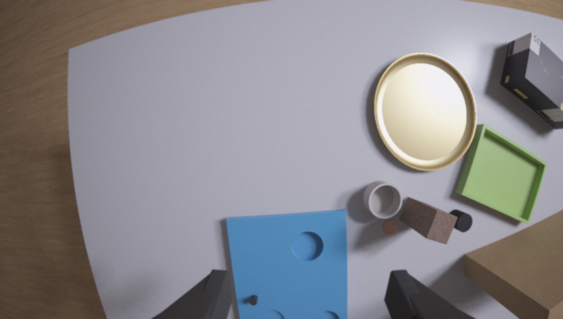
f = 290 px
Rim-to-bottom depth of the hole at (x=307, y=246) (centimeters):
1.1
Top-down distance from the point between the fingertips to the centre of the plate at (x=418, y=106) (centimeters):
20.8
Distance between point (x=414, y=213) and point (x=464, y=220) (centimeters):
8.5
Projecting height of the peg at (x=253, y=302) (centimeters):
1.3
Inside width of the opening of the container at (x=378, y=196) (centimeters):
4.0
